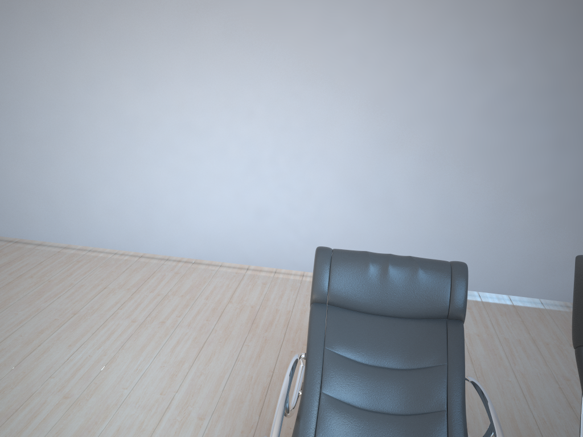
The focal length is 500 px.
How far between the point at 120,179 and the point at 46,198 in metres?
0.76

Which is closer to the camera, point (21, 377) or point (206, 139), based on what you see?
point (21, 377)

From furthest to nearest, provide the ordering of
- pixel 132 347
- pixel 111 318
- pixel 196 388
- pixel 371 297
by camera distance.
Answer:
pixel 111 318
pixel 132 347
pixel 196 388
pixel 371 297

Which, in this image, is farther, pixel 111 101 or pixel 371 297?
pixel 111 101

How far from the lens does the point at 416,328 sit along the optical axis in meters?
2.33

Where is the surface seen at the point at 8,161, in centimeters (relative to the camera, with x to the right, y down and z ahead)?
(-254, -51, 453)

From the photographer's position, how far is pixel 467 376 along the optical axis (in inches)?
87.2

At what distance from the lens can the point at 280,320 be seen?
3685 millimetres

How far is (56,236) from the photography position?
15.4ft

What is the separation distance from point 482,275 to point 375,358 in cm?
229

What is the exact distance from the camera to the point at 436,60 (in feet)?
12.3

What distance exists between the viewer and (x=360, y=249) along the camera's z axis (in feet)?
14.0

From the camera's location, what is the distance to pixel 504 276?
4.16 metres

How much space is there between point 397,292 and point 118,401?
1630 millimetres

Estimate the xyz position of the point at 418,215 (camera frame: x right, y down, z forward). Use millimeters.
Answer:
(1037, -26, 4113)

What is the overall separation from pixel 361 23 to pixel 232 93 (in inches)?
44.4

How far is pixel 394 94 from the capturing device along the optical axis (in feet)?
12.6

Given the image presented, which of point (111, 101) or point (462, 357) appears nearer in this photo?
point (462, 357)

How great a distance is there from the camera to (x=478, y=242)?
4.11 metres

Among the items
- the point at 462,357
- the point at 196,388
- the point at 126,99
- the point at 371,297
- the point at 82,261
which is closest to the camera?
the point at 462,357

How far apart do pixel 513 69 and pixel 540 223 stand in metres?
1.22

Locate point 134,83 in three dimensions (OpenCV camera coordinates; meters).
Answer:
(-1.28, -1.10, 4.14)

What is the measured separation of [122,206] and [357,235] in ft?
6.87
